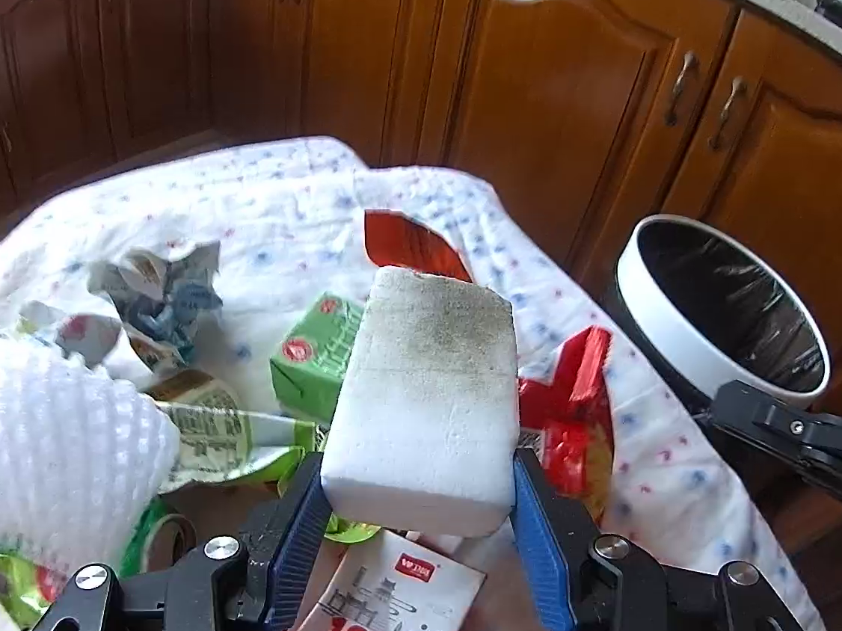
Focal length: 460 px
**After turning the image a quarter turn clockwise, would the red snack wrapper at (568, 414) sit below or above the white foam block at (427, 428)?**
below

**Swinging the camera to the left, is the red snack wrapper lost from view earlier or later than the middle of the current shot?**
earlier

